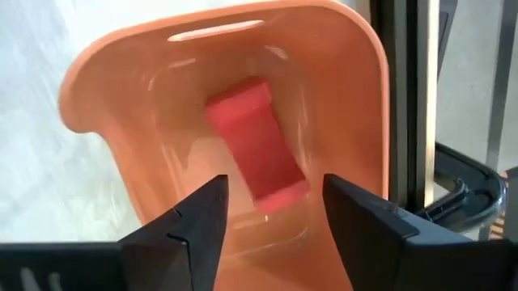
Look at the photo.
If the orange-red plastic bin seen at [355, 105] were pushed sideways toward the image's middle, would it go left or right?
left
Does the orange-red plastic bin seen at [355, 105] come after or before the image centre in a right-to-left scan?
before
